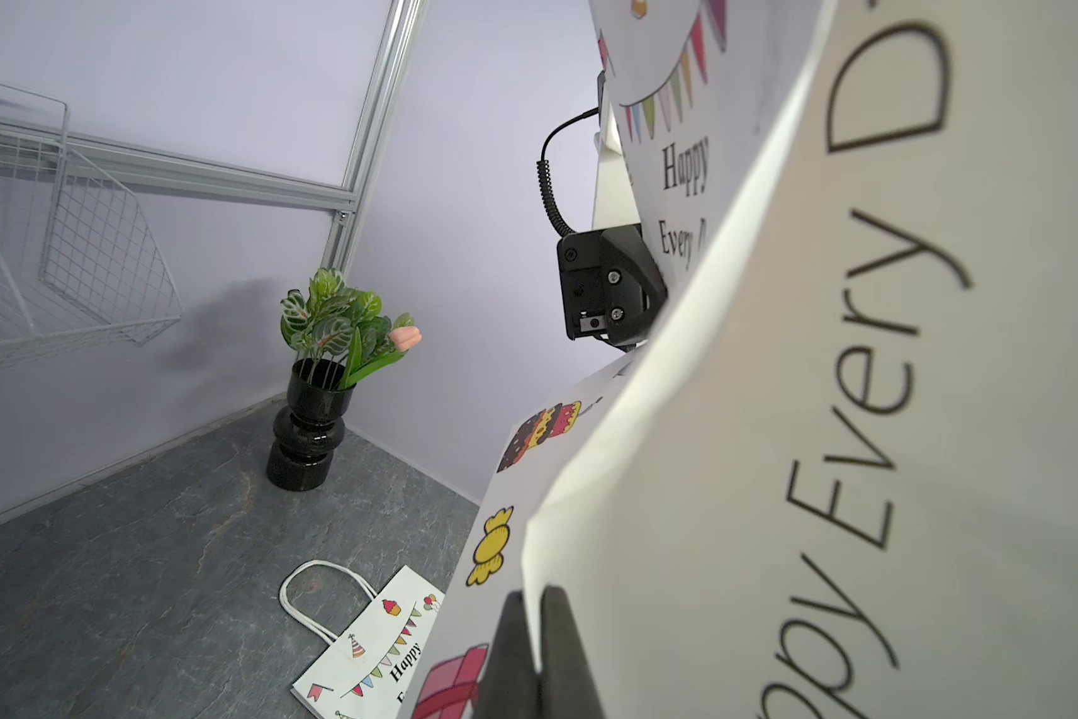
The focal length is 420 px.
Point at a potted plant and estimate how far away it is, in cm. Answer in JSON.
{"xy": [344, 339], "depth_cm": 62.9}
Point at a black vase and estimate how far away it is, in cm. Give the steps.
Position in the image: (311, 431)
Edges: (288, 490), (331, 362)
Apparent size = √((331 - 288)² + (490 - 362)²) = 135 px
True size ≈ 20.0 cm
Depth = focal length · true size / apparent size = 420 · 20.0 / 135 = 62.2 cm
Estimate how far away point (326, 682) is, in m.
0.463
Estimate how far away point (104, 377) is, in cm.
51.9
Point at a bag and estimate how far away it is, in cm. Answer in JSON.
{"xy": [352, 685], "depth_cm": 47.2}
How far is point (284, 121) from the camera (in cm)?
59.7
